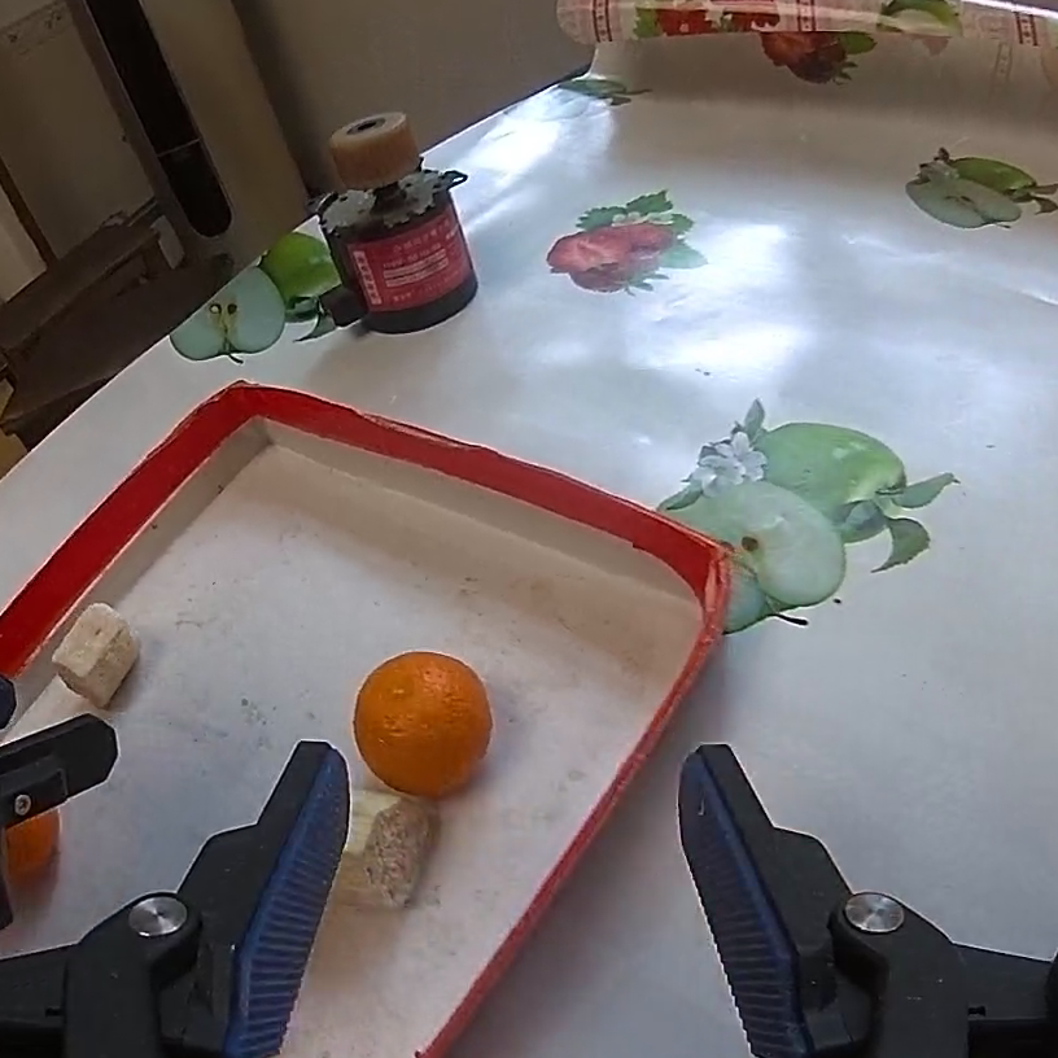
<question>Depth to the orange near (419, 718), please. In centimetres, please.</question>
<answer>18.2 cm</answer>
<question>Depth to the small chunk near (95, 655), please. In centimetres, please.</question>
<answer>23.1 cm</answer>
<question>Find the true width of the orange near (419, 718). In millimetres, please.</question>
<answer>33 mm</answer>
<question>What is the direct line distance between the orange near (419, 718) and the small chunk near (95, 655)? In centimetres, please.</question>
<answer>12.2 cm</answer>
